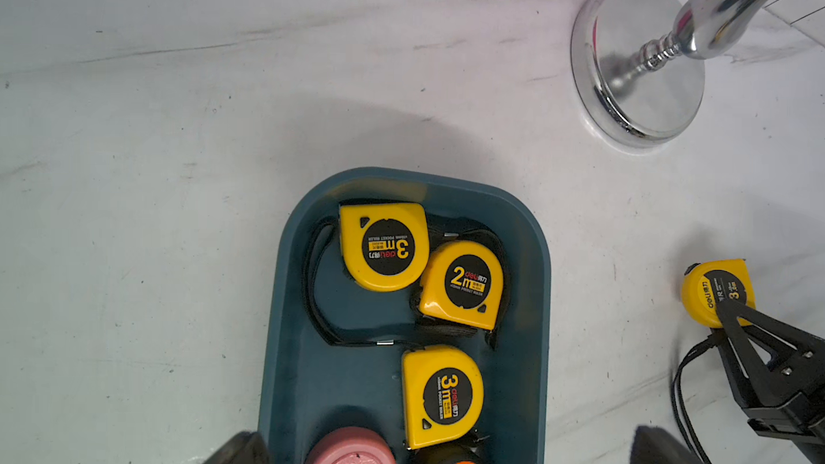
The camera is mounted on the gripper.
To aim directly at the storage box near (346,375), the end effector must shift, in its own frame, down.
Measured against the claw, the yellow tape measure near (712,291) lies right.
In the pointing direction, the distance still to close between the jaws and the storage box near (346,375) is 12.9 cm.
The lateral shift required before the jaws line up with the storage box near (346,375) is 6.0 cm to the left.
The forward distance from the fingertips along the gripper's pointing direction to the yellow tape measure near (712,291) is 22.7 cm.
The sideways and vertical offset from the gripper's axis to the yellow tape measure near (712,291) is 25.2 cm to the right and 12.1 cm down.
